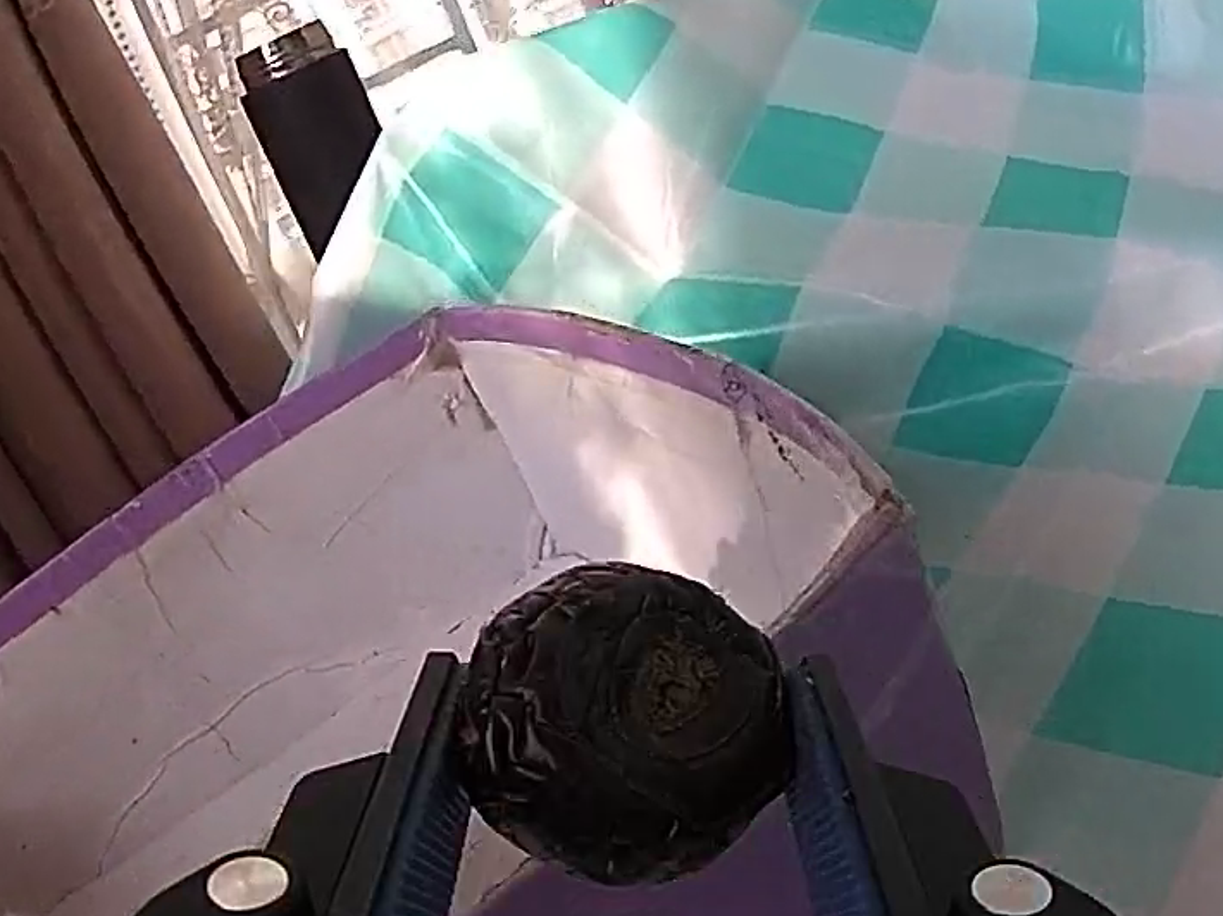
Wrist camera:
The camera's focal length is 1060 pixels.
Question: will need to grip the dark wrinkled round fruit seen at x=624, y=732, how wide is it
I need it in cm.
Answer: 3.5

